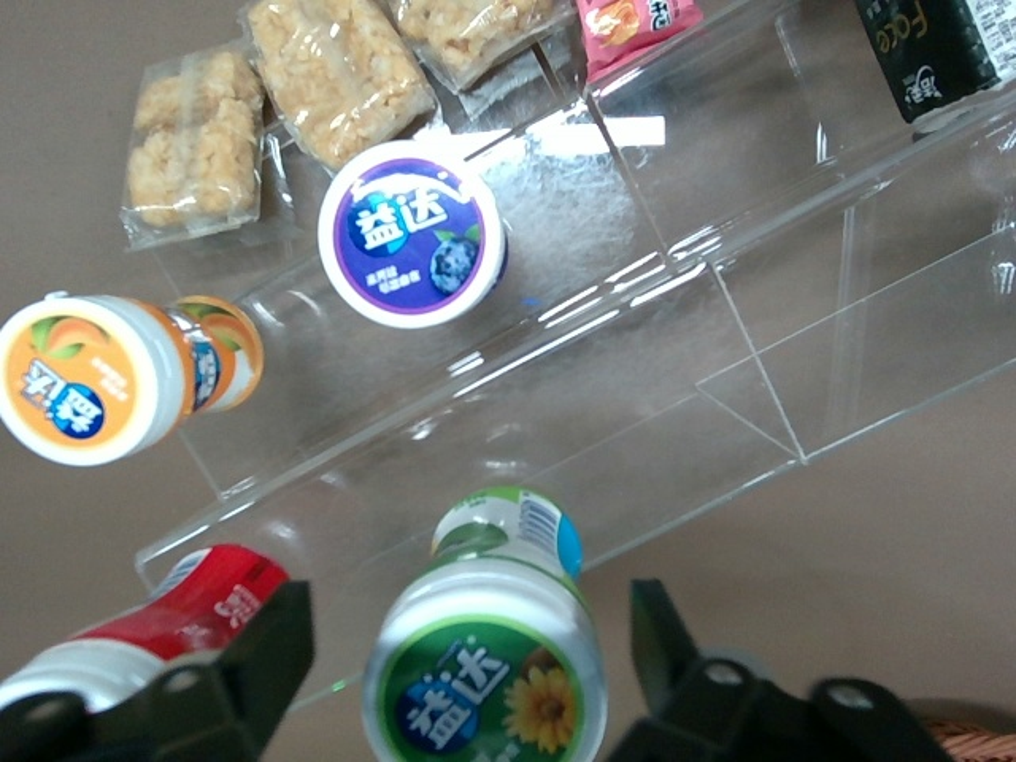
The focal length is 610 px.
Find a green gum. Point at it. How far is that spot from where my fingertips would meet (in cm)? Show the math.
Where the fingertips would meet: at (476, 592), depth ~ 15.5 cm
Green gum: at (484, 669), depth ~ 13.0 cm
Forward = object depth - fingertip depth = 13.0 - 15.5 = -2.5 cm
Right of the fingertips ~ 0.3 cm
Down from the fingertips ~ 0.8 cm
Distance = sqrt(forward**2 + right**2 + down**2) = sqrt((-2.5)**2 + 0.3**2 + 0.8**2) = 2.6 cm
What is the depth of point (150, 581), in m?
0.22
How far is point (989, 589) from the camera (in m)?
0.35
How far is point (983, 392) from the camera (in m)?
0.34
